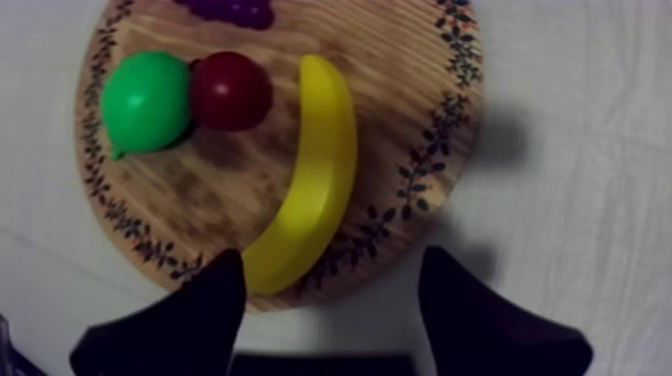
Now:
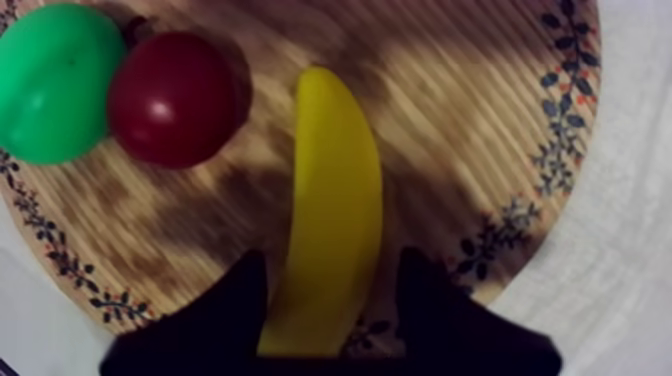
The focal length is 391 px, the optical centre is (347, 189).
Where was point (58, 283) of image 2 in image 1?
[143, 271]
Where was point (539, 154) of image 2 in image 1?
[450, 64]
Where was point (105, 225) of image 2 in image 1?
[181, 208]
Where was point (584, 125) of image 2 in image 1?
[474, 38]
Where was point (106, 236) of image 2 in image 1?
[182, 216]
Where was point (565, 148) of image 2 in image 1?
[466, 55]
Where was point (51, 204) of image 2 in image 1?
[138, 206]
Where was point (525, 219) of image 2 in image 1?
[459, 105]
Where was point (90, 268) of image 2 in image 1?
[170, 246]
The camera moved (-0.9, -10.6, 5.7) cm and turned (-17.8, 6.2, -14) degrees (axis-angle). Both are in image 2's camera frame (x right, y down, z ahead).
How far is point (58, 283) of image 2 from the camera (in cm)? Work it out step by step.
Same point in image 1: (143, 271)
Lens distortion: too large to triangulate
Estimated depth: about 16.6 cm
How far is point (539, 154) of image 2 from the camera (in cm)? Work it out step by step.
Same point in image 1: (450, 64)
Lens distortion: too large to triangulate
Estimated depth: about 13.0 cm
